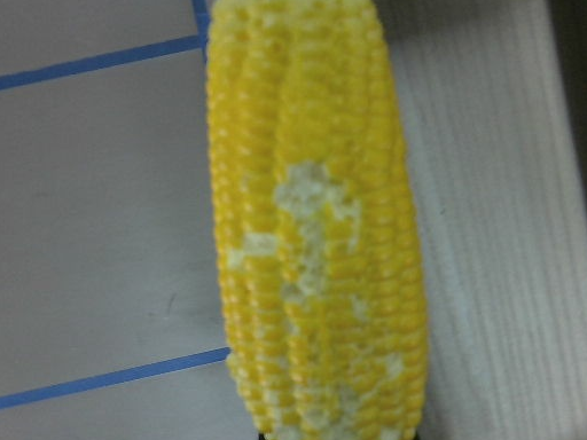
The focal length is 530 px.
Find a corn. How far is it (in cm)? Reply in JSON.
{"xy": [318, 241], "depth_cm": 11.7}
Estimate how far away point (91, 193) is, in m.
0.41
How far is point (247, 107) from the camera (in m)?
0.12
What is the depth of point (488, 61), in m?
0.30
